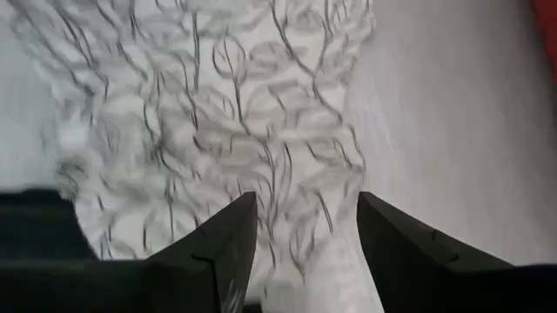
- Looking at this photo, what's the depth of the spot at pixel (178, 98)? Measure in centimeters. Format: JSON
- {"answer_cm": 26.1}
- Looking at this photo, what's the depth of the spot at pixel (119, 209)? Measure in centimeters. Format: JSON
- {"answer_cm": 24.4}
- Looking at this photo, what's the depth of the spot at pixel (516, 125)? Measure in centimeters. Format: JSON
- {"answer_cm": 29.8}
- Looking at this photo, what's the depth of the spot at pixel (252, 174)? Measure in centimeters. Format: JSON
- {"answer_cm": 26.0}
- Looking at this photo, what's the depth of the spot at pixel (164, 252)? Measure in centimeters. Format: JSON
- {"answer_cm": 6.2}
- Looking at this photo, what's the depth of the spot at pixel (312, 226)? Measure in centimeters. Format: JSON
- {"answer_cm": 26.1}
